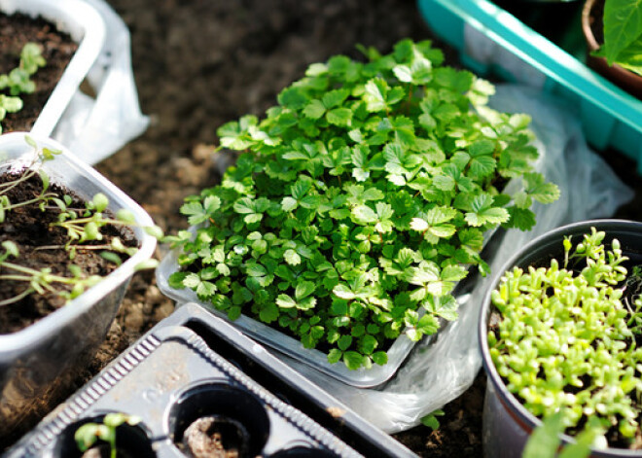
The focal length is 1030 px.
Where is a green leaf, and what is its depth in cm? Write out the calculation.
Location: (485, 212)
Edge pixels: (466, 213), (509, 215)
Span in the image = sqrt((509 - 466)^2 + (215 - 213)^2) = 43 px
True span ≈ 2.0 cm
Distance from the camera = focal length * true span / span in the image = 1030 * 2.0 / 43 = 47.9 cm
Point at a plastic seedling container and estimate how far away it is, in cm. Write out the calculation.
Location: (296, 345)
Edge pixels: (159, 287), (404, 360)
Span in the image = sqrt((404 - 159)^2 + (360 - 287)^2) = 256 px
True span ≈ 12.1 cm
Distance from the camera = focal length * true span / span in the image = 1030 * 12.1 / 256 = 48.7 cm
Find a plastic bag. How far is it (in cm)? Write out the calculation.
Location: (460, 335)
Edge pixels: (381, 426), (580, 125)
Span in the image = sqrt((580 - 381)^2 + (426 - 125)^2) = 361 px
True span ≈ 18.9 cm
Distance from the camera = focal length * true span / span in the image = 1030 * 18.9 / 361 = 53.9 cm
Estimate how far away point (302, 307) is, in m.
0.471
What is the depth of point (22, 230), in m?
0.467
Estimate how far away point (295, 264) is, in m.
0.475
